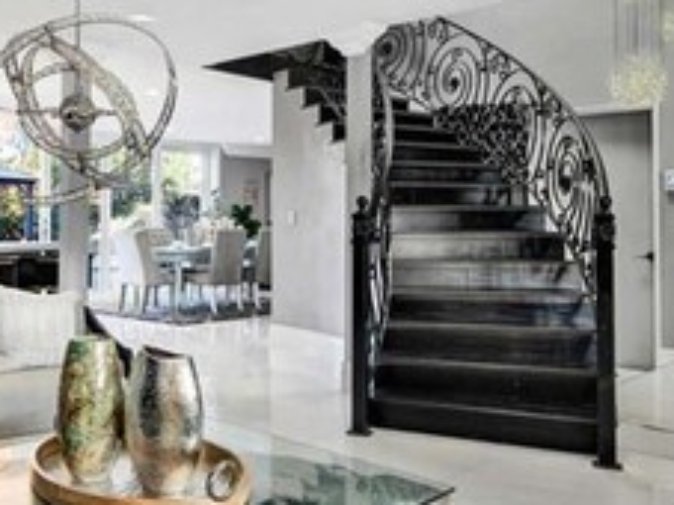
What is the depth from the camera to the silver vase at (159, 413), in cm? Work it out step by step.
Edges: (161, 348), (161, 498)
Actual span across the line of sight ≈ 38.1 cm
Span in pixels = 498 - 348 = 150 px
Focal length ≈ 820 px
Distance = focal length × actual span / span in pixels = 820 × 38.1 / 150 = 208.3 cm
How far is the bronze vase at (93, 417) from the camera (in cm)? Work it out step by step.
Edges: (92, 332), (87, 485)
Actual span across the line of sight ≈ 41.0 cm
Span in pixels = √((92 - 87)² + (485 - 332)²) = 153 px
Distance = focal length × actual span / span in pixels = 820 × 41.0 / 153 = 219.7 cm
